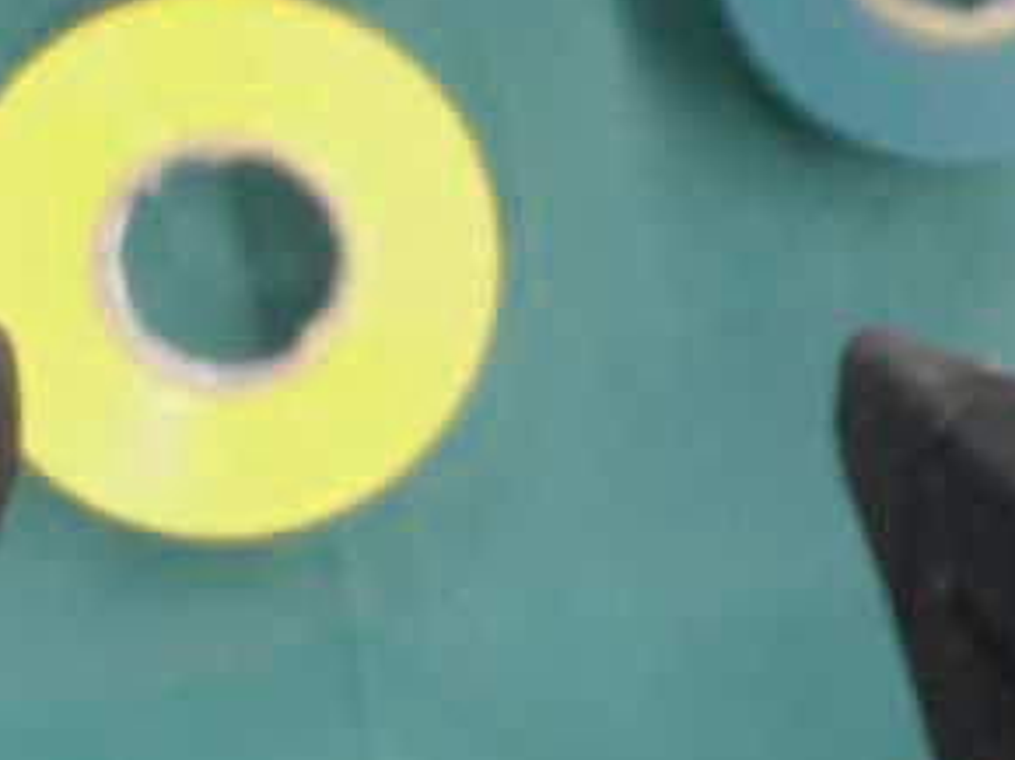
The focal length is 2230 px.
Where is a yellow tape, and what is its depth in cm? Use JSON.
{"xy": [197, 450], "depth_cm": 30.4}
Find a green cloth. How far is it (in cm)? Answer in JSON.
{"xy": [537, 754], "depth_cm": 32.8}
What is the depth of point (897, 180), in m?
0.326
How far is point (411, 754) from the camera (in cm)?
32.6
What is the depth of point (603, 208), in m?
0.324
